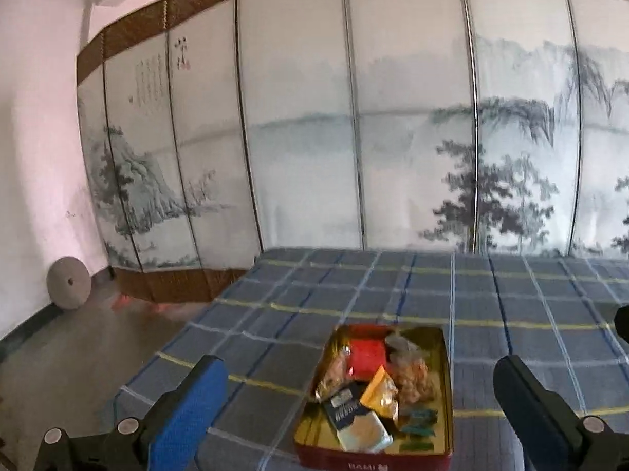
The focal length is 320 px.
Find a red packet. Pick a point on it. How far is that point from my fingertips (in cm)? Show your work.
Where the fingertips would meet: at (360, 348), depth ≈ 13.1 cm
Red packet: at (368, 354), depth ≈ 44.7 cm
Forward = object depth - fingertip depth = 44.7 - 13.1 = 31.6 cm
Right of the fingertips ≈ 1.2 cm
Down from the fingertips ≈ 9.4 cm
Total distance = sqrt(forward^2 + right^2 + down^2) = sqrt(31.6^2 + 1.2^2 + 9.4^2) = 33.0 cm
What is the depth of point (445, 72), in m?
1.03
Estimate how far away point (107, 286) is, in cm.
228.9
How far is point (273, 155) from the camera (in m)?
1.31
